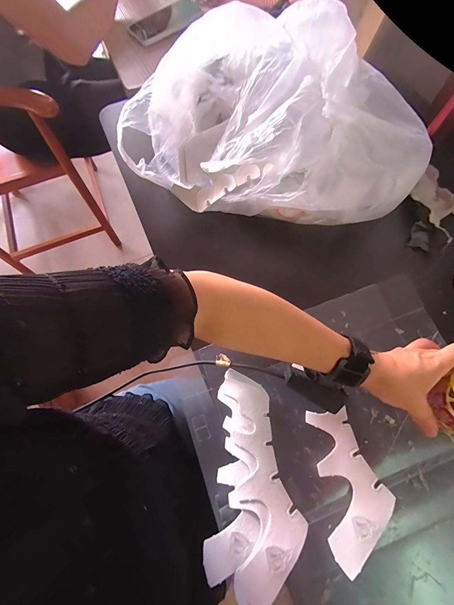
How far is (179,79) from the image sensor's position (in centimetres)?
43.2

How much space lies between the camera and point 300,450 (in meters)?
0.343

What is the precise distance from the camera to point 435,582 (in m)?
0.299

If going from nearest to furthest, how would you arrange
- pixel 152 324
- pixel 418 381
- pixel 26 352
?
pixel 26 352 < pixel 152 324 < pixel 418 381

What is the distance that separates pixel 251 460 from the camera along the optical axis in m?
0.329

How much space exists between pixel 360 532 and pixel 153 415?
1.020 ft

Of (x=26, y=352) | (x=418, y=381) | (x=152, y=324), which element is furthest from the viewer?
(x=418, y=381)

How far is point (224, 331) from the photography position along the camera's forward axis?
258 millimetres

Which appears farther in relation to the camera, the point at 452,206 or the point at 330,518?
the point at 452,206

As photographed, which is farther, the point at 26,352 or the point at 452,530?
the point at 452,530

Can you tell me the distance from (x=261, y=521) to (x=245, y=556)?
0.035m

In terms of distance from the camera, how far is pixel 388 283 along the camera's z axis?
405 mm

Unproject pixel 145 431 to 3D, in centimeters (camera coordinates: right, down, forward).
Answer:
(-12.1, 19.0, 41.1)

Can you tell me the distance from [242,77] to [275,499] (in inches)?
21.99

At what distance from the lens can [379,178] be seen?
0.357 m

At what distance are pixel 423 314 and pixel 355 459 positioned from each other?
0.212m

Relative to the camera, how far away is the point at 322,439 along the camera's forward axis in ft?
1.134

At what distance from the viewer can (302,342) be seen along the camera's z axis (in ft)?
0.915

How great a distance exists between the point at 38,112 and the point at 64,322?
0.838 m

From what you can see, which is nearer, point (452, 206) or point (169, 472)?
point (169, 472)

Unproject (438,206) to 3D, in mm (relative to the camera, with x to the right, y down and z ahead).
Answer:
(342, -156, 467)

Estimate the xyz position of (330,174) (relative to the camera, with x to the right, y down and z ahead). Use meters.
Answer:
(0.124, -0.153, 0.343)

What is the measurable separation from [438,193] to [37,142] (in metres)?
1.047
